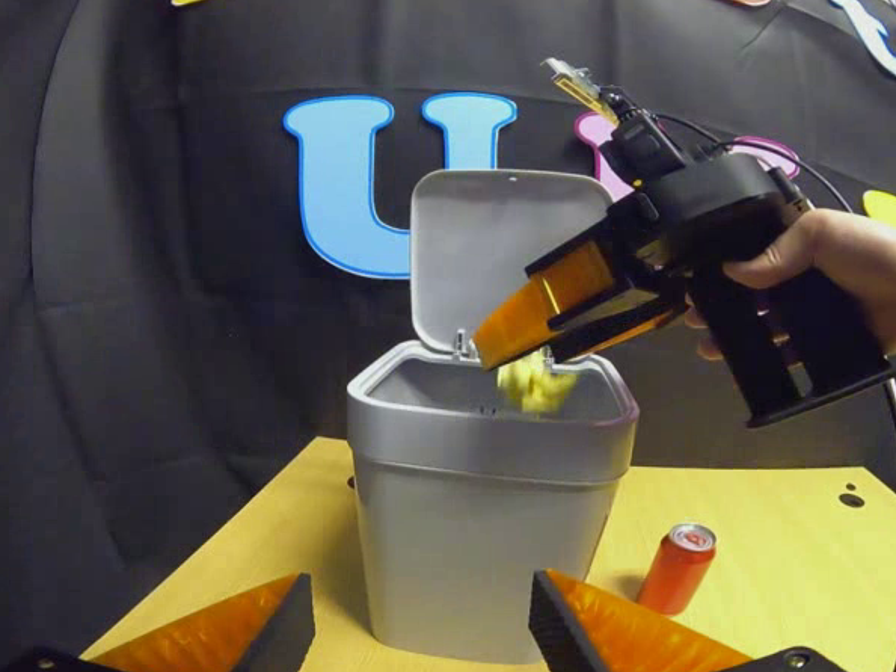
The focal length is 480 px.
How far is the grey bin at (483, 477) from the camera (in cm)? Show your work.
Real size ≈ 19.4 cm
Opposite edges: (347, 416), (637, 416)
Apparent size = 637 - 347 = 290 px
Depth = focal length × real size / apparent size = 480 × 19.4 / 290 = 32.1 cm
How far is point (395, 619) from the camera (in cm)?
38.9
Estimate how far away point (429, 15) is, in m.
0.520
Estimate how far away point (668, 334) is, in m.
0.666
